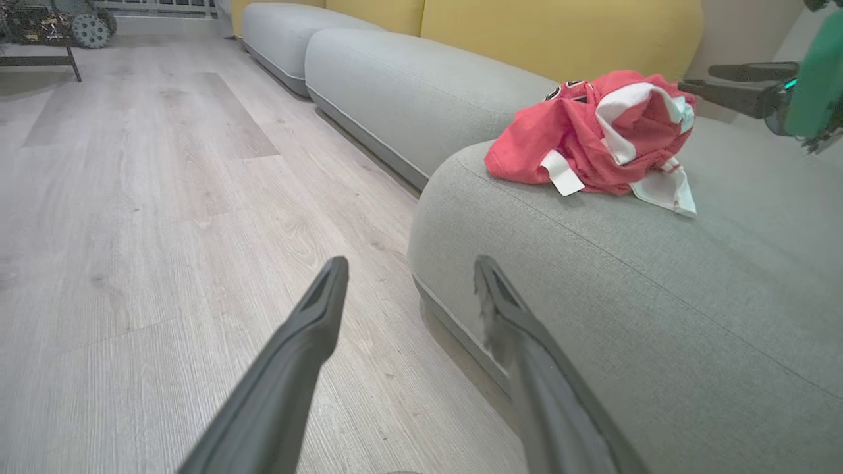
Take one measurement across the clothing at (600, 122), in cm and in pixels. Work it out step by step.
Actual size: about 14.9 cm
Opposite edges: (589, 191), (609, 73)
Size in the image = sqrt((609 - 589)^2 + (191 - 73)^2) = 120 px
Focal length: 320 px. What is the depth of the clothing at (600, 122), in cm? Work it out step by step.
Depth = focal length * actual size / size in the image = 320 * 14.9 / 120 = 39.7 cm
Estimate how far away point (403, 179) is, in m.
1.136
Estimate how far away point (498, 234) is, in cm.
41.8
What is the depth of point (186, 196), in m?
0.874
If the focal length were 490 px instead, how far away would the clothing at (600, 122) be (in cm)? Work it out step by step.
Depth = focal length * actual size / size in the image = 490 * 14.9 / 120 = 60.8 cm
